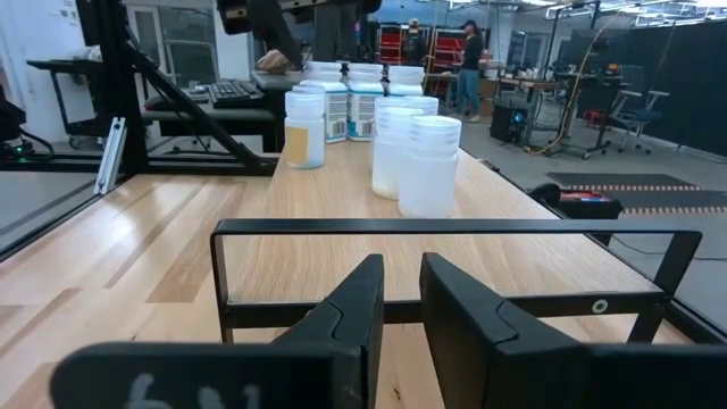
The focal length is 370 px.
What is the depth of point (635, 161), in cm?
357.9
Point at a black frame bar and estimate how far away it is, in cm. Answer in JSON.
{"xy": [239, 314], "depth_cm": 15.5}
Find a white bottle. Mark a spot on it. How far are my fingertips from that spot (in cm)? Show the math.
Where the fingertips would meet: at (407, 270), depth ~ 10.9 cm
White bottle: at (322, 72), depth ~ 39.9 cm
Forward = object depth - fingertip depth = 39.9 - 10.9 = 29.0 cm
Right of the fingertips ~ -6.4 cm
Down from the fingertips ~ -16.6 cm
Straight-line distance = sqrt(forward**2 + right**2 + down**2) = sqrt(29.0**2 + (-6.4)**2 + (-16.6)**2) = 34.0 cm
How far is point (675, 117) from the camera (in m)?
3.774
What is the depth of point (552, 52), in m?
4.045
